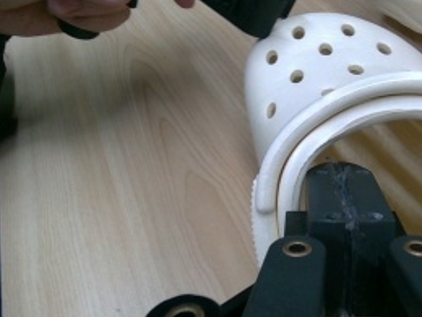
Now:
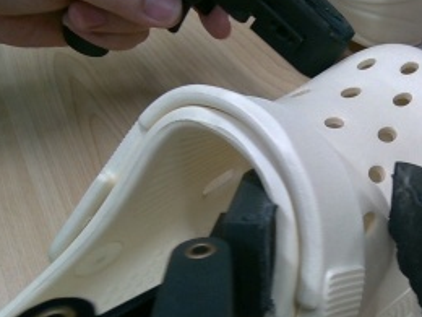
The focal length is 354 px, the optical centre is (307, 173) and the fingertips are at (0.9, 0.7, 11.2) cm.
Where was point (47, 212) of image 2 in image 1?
[125, 211]
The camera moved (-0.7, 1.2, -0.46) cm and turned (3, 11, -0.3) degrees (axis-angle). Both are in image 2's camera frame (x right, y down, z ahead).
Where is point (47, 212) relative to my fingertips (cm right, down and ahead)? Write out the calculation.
Same point in image 1: (125, 211)
Lens distortion: small
Without the rotation = (125, 211) rotated by (-3, -11, 0.3) degrees = (26, 235)
Shift in y = 235 - 212 = 23 px
Pixels from centre = 235 - 173 = 62 px
Depth = (focal length * move down - pixels from centre * move ahead) / shift = (354 * 1.2 - 62 * (-0.46)) / 23 = (424.8 - (-28.52)) / 23 = 453.32 / 23 = 19.7 cm
Right of the camera = (x - centre x) * depth / focal length = (47 - 307) * 19.7 / 354 = -14.5 cm
Down from the camera = (y - centre y) * depth / focal length = (212 - 173) * 19.7 / 354 = 2.2 cm
Offset = (right, down, depth) - fingertips = (-14.5, 2.2, 19.7) - (0.9, 0.7, 11.2) = (-15.4, 1.5, 8.5) cm
If I closed now, would that point be between the fingertips? no
